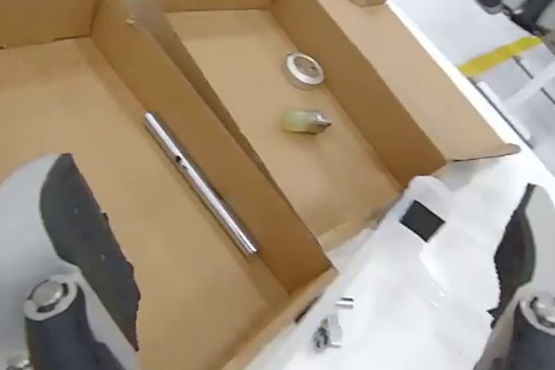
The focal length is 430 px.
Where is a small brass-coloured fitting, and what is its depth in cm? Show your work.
Location: (304, 123)
Edges: (281, 119), (331, 124)
Apparent span = √((331 − 281)² + (124 − 119)²) = 50 px
Real span ≈ 5.5 cm
Distance = focal length × real span ÷ apparent span = 430 × 5.5 ÷ 50 = 47.3 cm
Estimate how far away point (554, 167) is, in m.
2.27
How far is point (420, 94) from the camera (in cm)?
59.2
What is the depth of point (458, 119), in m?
0.61
